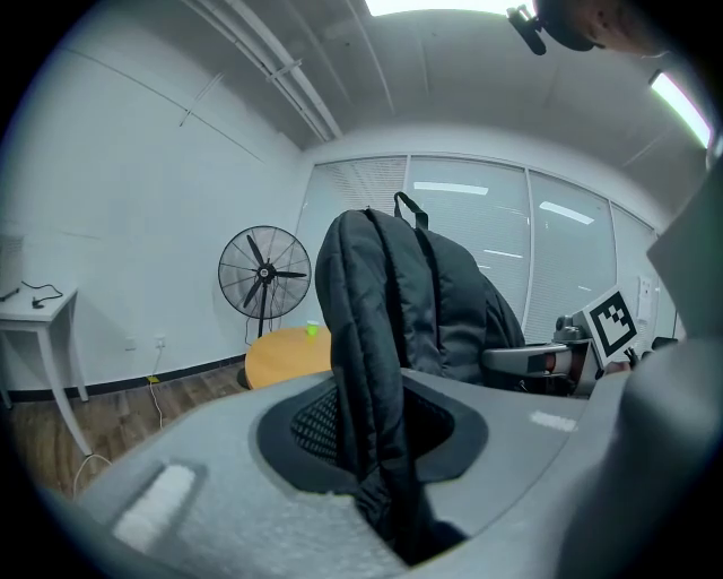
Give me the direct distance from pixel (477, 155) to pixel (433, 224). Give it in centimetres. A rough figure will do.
roughly 80 centimetres
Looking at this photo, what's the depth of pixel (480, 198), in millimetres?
Approximately 1134 millimetres.
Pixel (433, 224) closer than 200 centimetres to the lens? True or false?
true
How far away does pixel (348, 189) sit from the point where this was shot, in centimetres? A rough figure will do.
It's 154 centimetres away.
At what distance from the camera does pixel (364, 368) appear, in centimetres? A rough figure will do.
The camera is 9 centimetres from pixel (364, 368).
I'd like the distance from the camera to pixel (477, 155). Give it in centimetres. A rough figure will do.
Roughly 111 centimetres from the viewpoint.
